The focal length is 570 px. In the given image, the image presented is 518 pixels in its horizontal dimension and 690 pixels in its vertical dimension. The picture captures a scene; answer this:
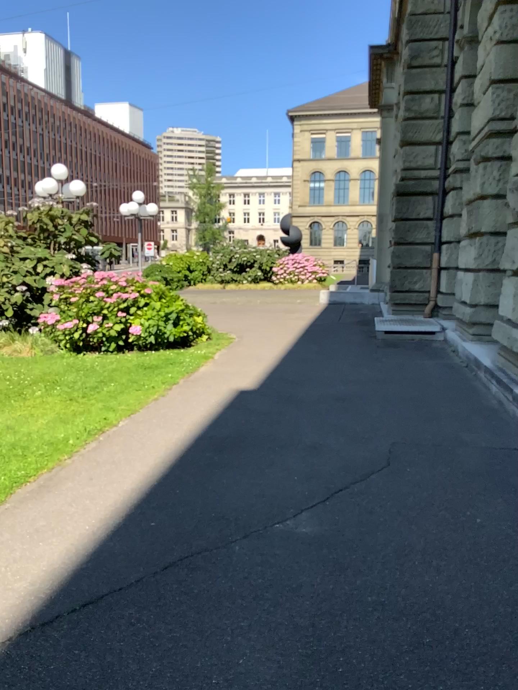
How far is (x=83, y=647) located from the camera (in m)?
2.21

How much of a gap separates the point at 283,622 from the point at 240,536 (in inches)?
28.9

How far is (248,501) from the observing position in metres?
3.47

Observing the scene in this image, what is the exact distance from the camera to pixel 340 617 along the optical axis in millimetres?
2381

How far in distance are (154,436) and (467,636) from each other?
292 cm

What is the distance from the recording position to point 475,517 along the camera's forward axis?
10.7 feet

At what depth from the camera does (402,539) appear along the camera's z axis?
119 inches

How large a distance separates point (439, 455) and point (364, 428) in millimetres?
768

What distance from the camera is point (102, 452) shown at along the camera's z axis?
422 cm

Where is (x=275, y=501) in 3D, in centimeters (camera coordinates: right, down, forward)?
(11, 101, 348)

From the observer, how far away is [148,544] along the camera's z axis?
296 centimetres

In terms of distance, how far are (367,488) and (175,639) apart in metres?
1.77

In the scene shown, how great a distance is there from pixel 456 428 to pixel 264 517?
2267 mm

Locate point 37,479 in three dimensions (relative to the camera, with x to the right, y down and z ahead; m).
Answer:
(-1.46, 0.94, 3.75)

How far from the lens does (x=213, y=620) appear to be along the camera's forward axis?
237 cm

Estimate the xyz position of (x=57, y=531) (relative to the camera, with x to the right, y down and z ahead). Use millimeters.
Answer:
(-1100, 1059, 3094)

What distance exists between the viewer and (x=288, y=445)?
4.47 metres
